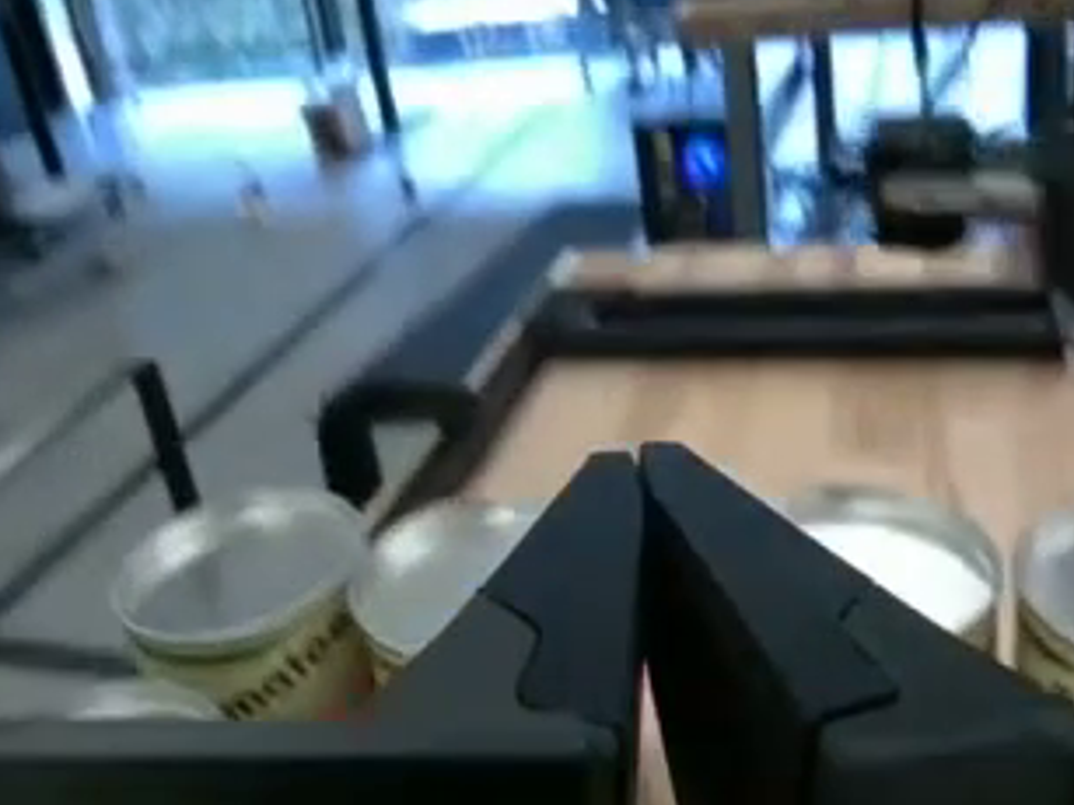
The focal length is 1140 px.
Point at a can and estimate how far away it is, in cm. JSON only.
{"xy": [229, 586], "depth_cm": 30.0}
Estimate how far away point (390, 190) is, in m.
4.071
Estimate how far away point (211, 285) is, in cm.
347.2
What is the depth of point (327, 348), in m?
2.882
